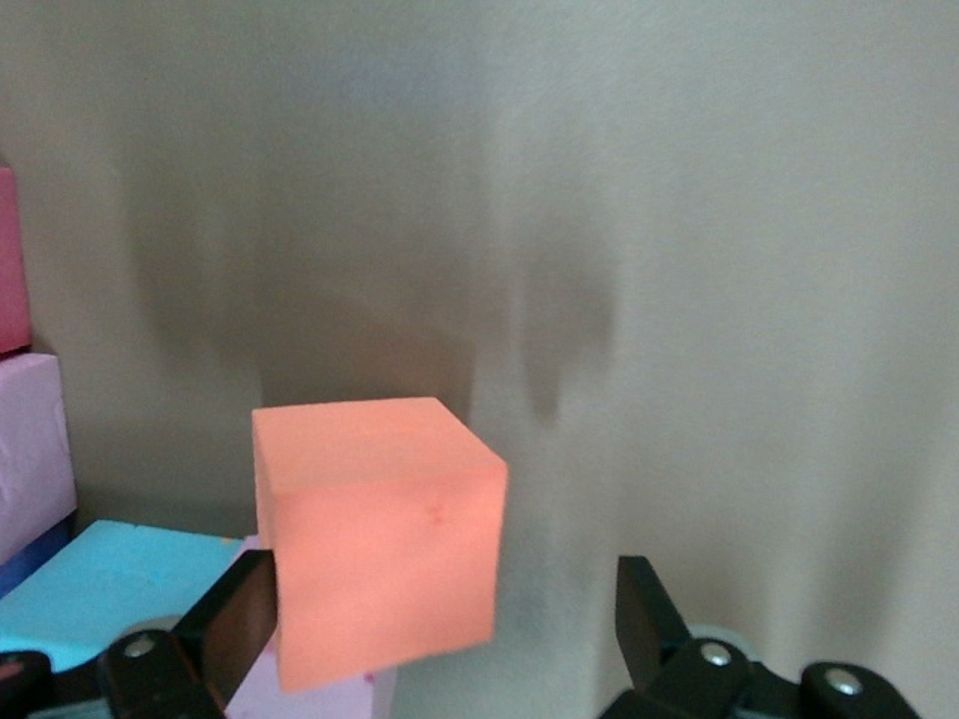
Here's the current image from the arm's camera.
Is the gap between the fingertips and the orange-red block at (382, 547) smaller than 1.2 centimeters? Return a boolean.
False
